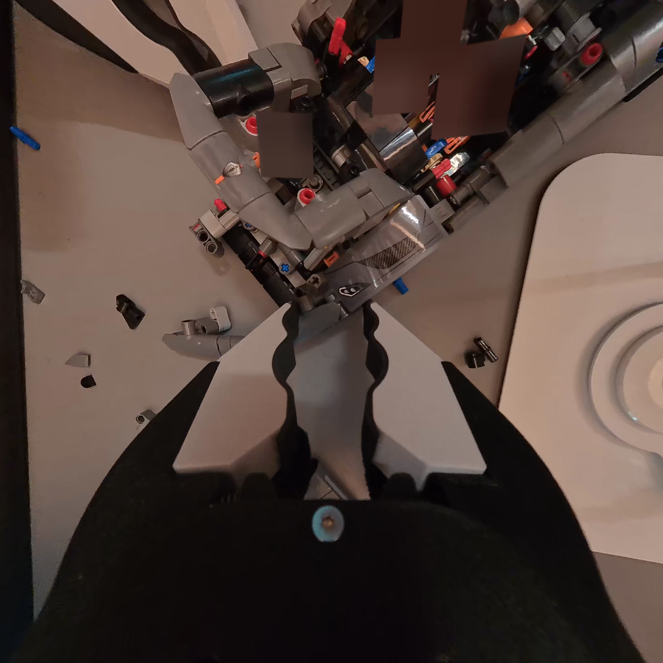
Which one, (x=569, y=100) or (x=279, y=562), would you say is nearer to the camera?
(x=279, y=562)

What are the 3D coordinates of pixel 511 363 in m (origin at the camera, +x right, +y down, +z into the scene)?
(0.106, 0.019, 0.164)

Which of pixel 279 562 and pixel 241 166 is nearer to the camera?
pixel 279 562

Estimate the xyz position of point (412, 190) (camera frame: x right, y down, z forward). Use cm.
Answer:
(3.6, -6.2, 12.3)

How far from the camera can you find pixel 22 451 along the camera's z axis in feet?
0.68

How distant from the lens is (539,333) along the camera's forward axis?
0.16m

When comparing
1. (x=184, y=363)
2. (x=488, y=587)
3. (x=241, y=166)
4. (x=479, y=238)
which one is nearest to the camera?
(x=488, y=587)

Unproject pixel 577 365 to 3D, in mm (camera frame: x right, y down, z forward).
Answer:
(141, 20, 160)

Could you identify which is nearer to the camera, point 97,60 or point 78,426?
point 97,60

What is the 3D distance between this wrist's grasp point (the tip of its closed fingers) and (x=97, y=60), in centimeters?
20.9

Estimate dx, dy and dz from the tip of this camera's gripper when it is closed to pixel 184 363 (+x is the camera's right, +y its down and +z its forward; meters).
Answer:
(-0.101, 0.036, 0.037)

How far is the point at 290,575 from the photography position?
0.142ft

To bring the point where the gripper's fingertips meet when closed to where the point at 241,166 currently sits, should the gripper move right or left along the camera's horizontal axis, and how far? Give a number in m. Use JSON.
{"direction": "left", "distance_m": 0.030}

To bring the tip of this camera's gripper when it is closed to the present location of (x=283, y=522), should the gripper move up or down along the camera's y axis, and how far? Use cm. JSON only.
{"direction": "down", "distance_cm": 4.9}

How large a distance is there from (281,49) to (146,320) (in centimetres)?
16.7

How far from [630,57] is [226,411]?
0.18 m

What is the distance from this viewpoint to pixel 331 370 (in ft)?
0.59

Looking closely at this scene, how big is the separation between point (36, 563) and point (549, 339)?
0.41 m

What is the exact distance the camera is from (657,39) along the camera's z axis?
100 millimetres

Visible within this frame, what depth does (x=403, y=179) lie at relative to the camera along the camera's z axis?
0.12 m

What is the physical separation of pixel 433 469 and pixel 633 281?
7.00 inches

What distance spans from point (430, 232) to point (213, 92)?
0.09 metres

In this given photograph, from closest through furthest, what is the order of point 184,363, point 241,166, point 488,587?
point 488,587, point 241,166, point 184,363

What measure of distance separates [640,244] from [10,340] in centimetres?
39.4

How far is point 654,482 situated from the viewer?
163 millimetres

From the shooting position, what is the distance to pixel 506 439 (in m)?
0.07

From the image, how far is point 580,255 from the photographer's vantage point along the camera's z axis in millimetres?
153
